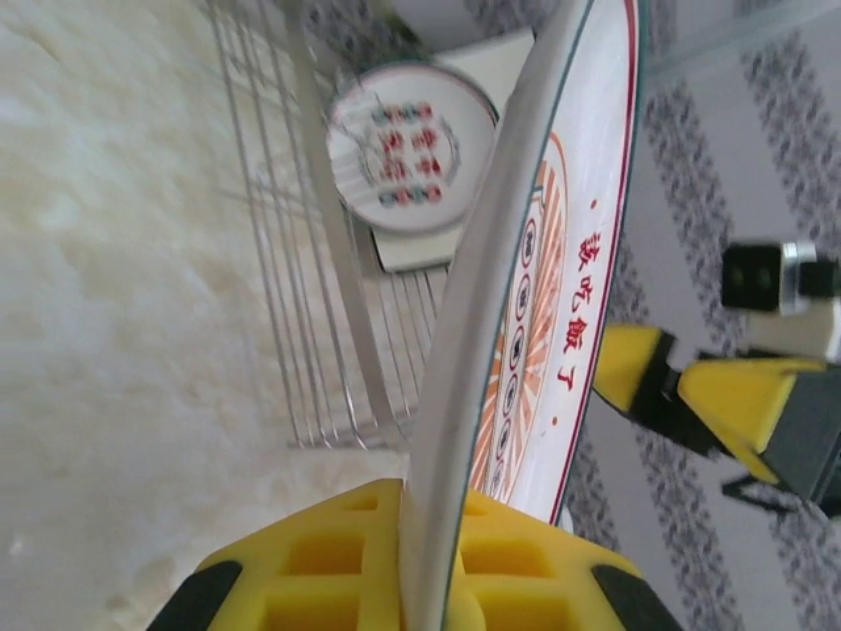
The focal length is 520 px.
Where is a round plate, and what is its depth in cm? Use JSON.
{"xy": [410, 141], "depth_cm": 51.2}
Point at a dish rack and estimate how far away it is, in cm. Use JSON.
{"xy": [351, 322], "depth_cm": 30.4}
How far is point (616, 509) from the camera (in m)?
0.772
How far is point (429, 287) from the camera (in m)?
0.679
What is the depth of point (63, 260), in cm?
27.1
